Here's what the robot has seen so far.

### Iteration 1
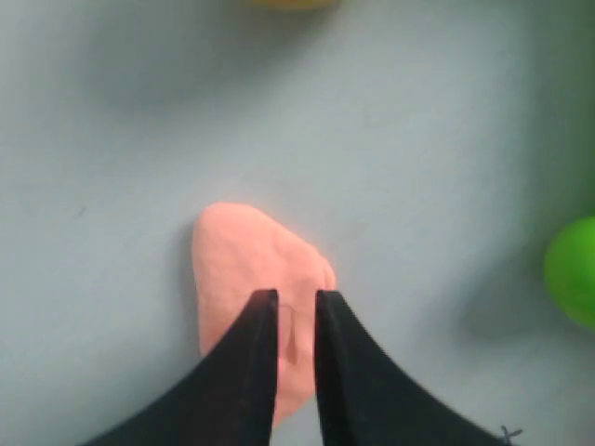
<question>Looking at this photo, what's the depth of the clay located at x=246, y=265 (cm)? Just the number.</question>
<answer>14.3</answer>

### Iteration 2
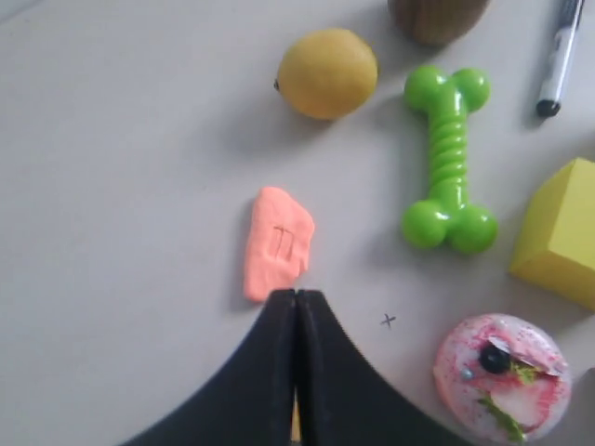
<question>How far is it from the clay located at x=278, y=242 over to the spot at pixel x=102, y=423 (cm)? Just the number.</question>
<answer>15.6</answer>
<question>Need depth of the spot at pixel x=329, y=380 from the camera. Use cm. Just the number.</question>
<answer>7.6</answer>
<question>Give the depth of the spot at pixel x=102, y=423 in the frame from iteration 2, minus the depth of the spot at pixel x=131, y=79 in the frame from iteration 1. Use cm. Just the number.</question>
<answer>14.2</answer>
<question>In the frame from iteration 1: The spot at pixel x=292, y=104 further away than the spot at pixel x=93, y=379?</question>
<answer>no</answer>
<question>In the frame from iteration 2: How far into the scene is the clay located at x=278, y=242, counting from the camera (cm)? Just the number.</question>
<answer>30.9</answer>
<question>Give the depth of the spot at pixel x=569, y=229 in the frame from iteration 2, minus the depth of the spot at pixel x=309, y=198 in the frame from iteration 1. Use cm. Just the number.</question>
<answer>11.1</answer>
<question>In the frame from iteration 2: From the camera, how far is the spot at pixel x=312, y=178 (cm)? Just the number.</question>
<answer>33.7</answer>
